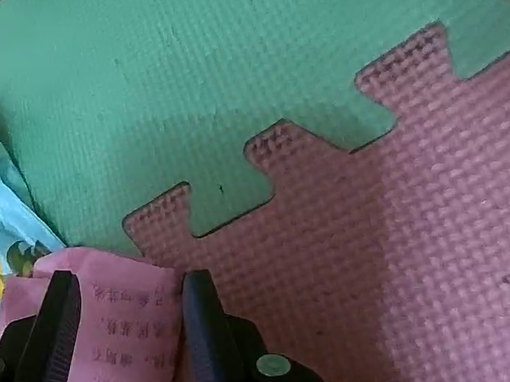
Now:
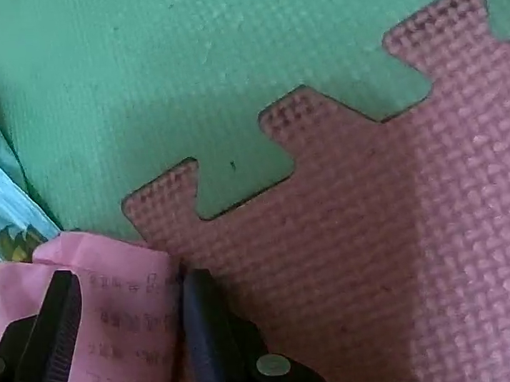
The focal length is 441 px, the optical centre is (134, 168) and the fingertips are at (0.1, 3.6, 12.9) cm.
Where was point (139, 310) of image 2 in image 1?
[141, 317]
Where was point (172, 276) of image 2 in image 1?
[174, 289]
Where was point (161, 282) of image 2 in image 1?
[164, 295]
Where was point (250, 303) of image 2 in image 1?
[238, 309]
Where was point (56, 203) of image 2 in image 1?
[62, 220]
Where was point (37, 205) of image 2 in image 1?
[44, 223]
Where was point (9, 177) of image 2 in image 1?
[17, 196]
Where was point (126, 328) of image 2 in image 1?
[130, 333]
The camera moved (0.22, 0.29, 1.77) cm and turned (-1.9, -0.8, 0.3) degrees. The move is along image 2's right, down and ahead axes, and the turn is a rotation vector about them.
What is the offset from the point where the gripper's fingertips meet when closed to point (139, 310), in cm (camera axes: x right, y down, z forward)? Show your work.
Same point in image 1: (141, 317)
Lens distortion: too large to triangulate
Depth ≈ 12.3 cm
Right of the camera ≈ 0.2 cm
Down from the camera ≈ 4.1 cm
From the fingertips = (right, down, depth) - fingertips = (0.2, 4.1, 12.3) - (0.1, 3.6, 12.9) = (0.1, 0.5, -0.6) cm
Between the fingers? yes
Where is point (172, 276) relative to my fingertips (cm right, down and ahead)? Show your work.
Same point in image 1: (174, 289)
Lens distortion: small
Corrected for the turn = (174, 289) rotated by (1.9, 0.8, -0.3) degrees = (180, 273)
Disparity in x = 180 - 172 = 8 px, too small to triangulate
Depth ≈ 12.4 cm
Right of the camera = (x - centre x) · depth / focal length = (172 - 134) · 12.4 / 441 = 1.1 cm
Down from the camera = (y - centre y) · depth / focal length = (276 - 168) · 12.4 / 441 = 3.0 cm
From the fingertips = (right, down, depth) - fingertips = (1.1, 3.0, 12.4) - (0.1, 3.6, 12.9) = (1.0, -0.6, -0.5) cm
Between the fingers? yes
